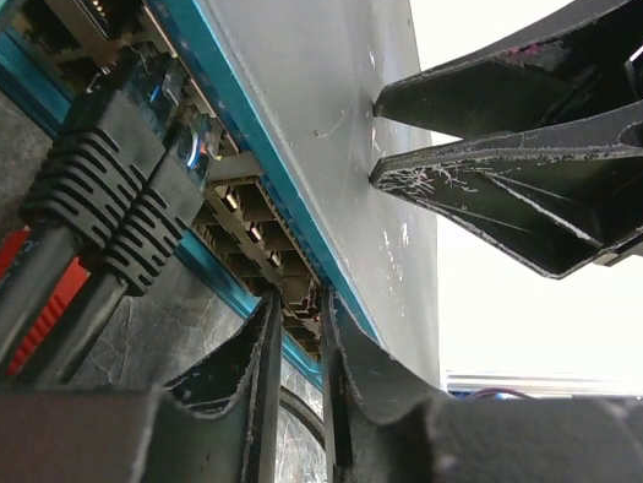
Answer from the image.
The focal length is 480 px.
How much distance separates the camera from the surface at <194, 338>? Tell me briefly.
139 mm from the camera.
What's the camera depth reading for the surface at <448, 185>? Tell me briefly.
It's 170 mm away.
What's the depth of the surface at <289, 232> in this frame? Tell me briefly.
Maybe 123 mm.
I need the actual distance from the surface at <80, 86> to the surface at <194, 338>, not the on-screen one. Tell me briefly.
I get 77 mm.
Is the surface at <436, 72> further back in the scene than the surface at <80, 86>? (Y/N)
Y
How distant is the surface at <436, 72> from the surface at <289, 232>? Tell me briefly.
approx 101 mm
How long would a straight line from the surface at <432, 467> to the surface at <584, 49> be? Tell me briefly.
It's about 181 mm.
